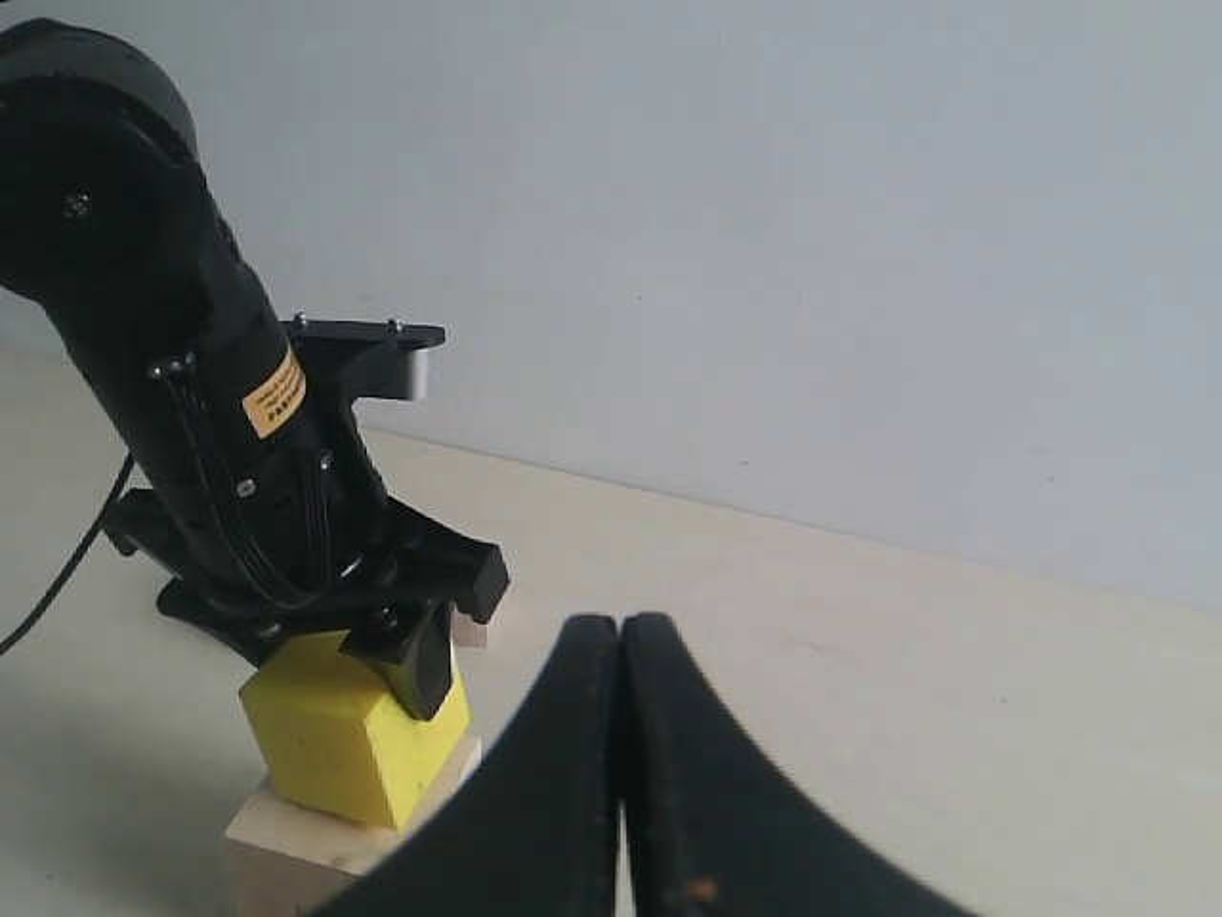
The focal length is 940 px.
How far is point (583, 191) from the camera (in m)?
0.694
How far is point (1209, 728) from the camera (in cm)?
57.2
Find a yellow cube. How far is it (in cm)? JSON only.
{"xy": [346, 753], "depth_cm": 36.3}
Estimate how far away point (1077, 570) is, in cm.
69.0
